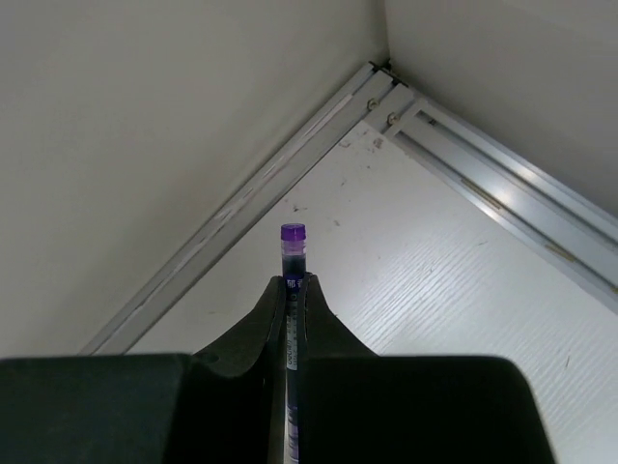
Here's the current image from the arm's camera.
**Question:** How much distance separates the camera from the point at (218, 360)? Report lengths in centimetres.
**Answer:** 7.1 centimetres

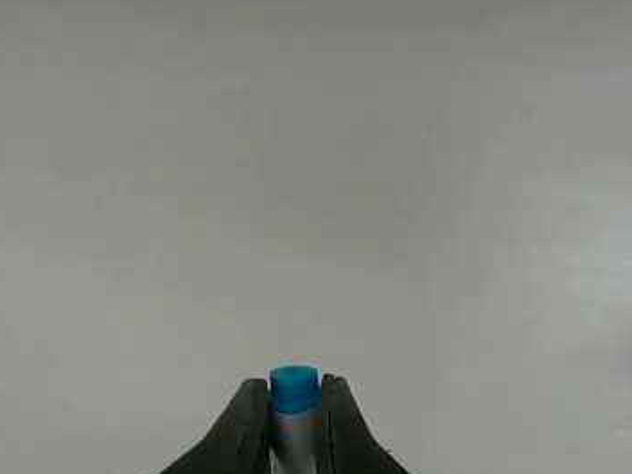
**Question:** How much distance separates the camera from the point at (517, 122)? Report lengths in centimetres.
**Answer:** 31.4 centimetres

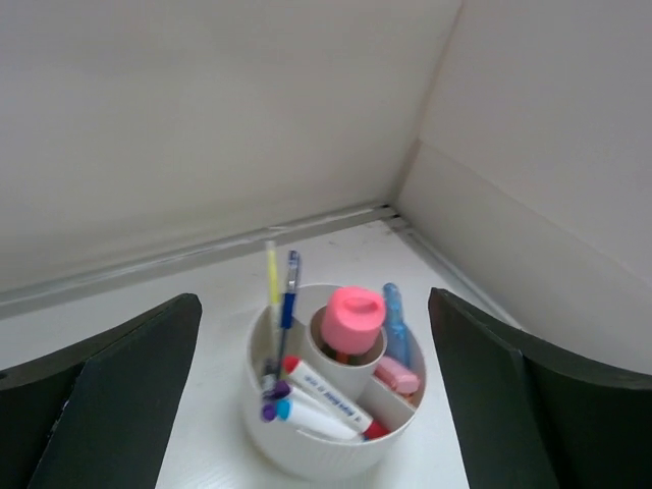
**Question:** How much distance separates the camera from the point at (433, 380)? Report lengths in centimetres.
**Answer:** 43.5 centimetres

